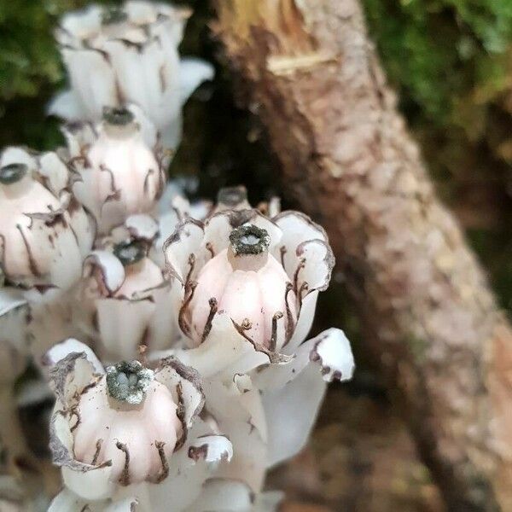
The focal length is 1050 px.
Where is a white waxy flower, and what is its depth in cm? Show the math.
Pixel: (258, 327)
Edges: (240, 212), (260, 488)
Size in the image = sqrt((260 - 240)^2 + (488 - 212)^2) = 277 px
Real size ≈ 2.7 cm
Distance = focal length * real size / size in the image = 1050 * 2.7 / 277 = 10.2 cm
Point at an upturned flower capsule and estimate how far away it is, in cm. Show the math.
Pixel: (128, 429)
Edges: (44, 363), (210, 474)
Size in the image = sqrt((210 - 44)^2 + (474 - 363)^2) = 200 px
Real size ≈ 1.8 cm
Distance = focal length * real size / size in the image = 1050 * 1.8 / 200 = 9.4 cm
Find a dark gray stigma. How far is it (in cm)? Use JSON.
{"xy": [249, 240], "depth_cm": 10.0}
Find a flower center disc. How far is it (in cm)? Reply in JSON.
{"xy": [129, 381], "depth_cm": 9.6}
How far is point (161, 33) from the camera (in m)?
0.128
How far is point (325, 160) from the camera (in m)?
0.133
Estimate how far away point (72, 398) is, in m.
0.099
